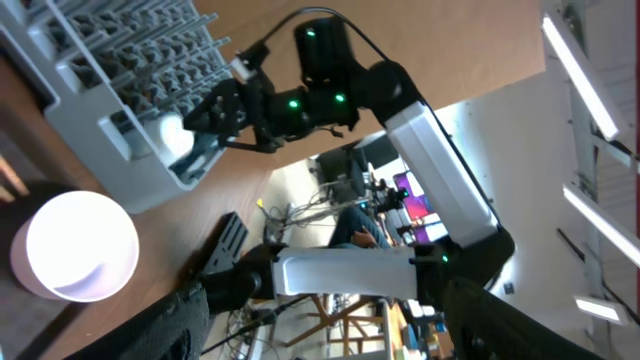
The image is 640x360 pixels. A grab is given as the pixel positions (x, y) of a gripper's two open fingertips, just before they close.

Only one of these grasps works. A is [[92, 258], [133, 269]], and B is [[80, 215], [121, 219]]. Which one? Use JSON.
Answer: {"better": "A", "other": "slips"}

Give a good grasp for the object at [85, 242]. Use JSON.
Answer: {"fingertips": [[73, 266], [106, 316]]}

